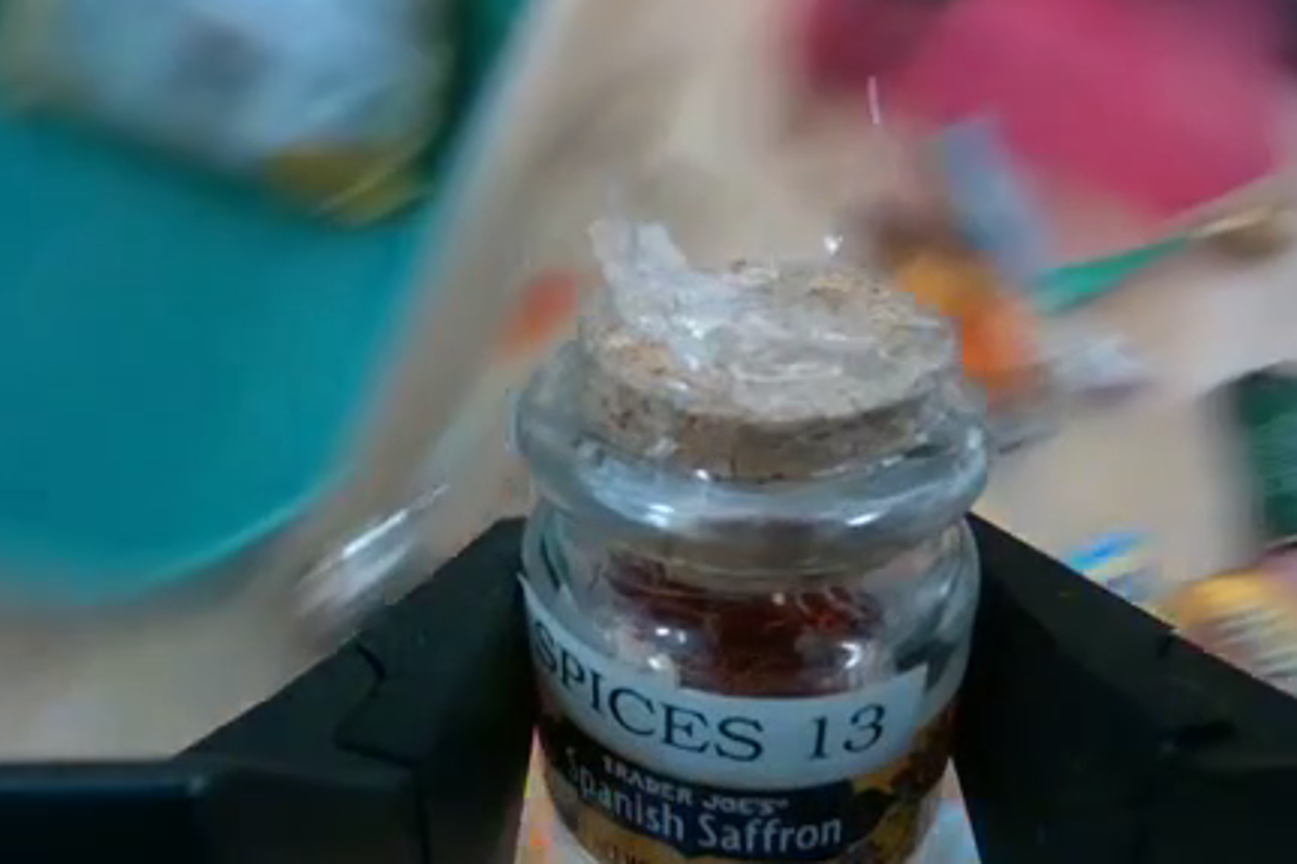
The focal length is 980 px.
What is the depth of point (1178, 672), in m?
0.07
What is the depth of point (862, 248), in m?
0.43
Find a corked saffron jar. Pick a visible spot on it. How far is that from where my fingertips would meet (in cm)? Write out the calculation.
Where the fingertips would meet: pixel (724, 556), depth ≈ 11.0 cm
Corked saffron jar: pixel (750, 597), depth ≈ 7.0 cm
Forward = object depth - fingertip depth = 7.0 - 11.0 = -4.0 cm
Right of the fingertips ≈ -0.2 cm
Down from the fingertips ≈ -0.4 cm
Distance = sqrt(forward^2 + right^2 + down^2) = sqrt((-4.0)^2 + (-0.2)^2 + (-0.4)^2) = 4.0 cm
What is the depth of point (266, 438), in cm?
31.1
